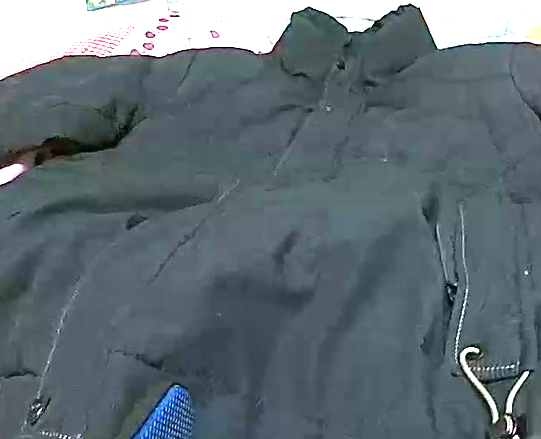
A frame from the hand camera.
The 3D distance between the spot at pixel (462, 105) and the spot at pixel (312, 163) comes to 167 millimeters.
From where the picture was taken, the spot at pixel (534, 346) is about 192 millimeters away.
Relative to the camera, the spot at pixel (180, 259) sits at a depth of 232 millimeters.
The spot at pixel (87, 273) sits 256 millimeters from the camera.
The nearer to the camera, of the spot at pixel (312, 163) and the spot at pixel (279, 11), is the spot at pixel (312, 163).
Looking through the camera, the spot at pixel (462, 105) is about 480 millimeters away.
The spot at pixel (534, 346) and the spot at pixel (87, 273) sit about 225 millimeters from each other.
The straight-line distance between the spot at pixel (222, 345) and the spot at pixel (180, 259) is 51 millimeters.
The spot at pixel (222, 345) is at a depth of 200 millimeters.
